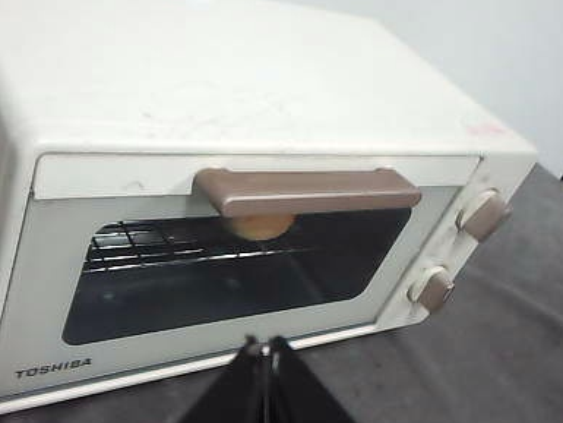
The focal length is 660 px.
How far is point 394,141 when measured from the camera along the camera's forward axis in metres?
0.385

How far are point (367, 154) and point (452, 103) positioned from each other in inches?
5.56

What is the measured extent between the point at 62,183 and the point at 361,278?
259 mm

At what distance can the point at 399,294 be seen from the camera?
51.5 cm

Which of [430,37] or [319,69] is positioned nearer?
[319,69]

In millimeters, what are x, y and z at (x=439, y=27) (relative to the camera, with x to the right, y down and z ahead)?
(260, -305, 1099)

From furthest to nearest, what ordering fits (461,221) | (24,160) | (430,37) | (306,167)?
(430,37)
(461,221)
(306,167)
(24,160)

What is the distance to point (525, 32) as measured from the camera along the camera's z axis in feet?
4.081

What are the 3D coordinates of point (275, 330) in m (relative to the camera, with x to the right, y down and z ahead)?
(-0.004, 0.082, 0.458)

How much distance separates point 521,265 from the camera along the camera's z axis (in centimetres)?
78.0

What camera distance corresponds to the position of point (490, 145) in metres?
0.441

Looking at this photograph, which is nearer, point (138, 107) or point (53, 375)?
point (138, 107)

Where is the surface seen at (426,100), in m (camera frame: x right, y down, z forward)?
(0.101, -0.078, 0.465)

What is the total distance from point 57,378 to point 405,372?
0.294 m

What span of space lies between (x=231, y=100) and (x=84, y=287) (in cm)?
12.1

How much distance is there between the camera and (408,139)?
39.6 centimetres

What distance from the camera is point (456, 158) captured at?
1.383ft

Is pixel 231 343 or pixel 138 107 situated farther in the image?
pixel 231 343

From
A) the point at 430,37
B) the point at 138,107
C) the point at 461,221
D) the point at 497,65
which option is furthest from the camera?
the point at 497,65

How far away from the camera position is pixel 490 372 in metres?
0.596

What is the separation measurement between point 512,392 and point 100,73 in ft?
1.484

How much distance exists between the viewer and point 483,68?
1.242 m

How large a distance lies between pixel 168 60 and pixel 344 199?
120 mm
